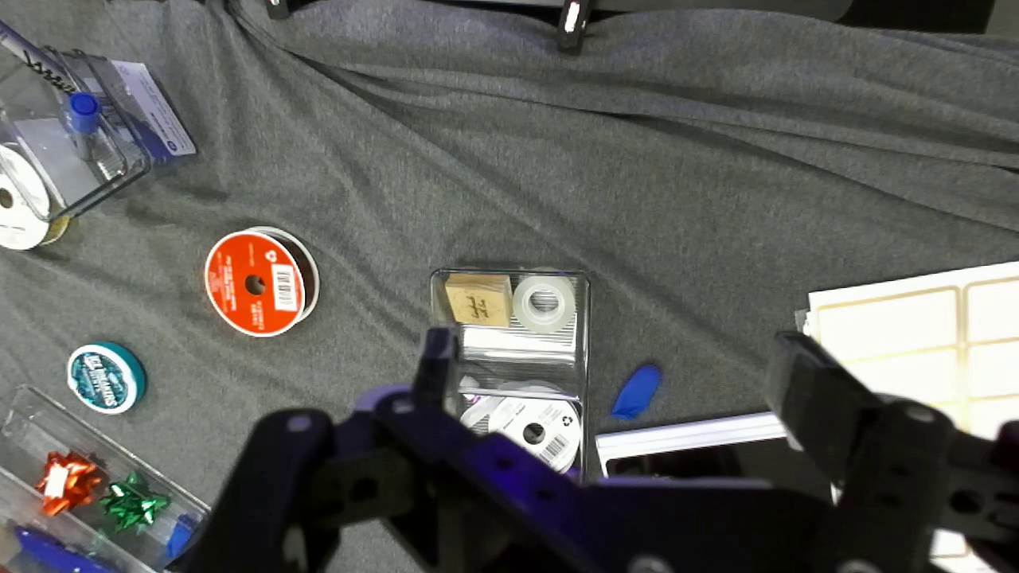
1. Verify: width of the whitish tape roll > 1.1 inches?
Yes
2. From the whitish tape roll at [559, 318], how far is the red spool at [240, 290], in inches?
12
3. depth of the red spool
Use inches.
21
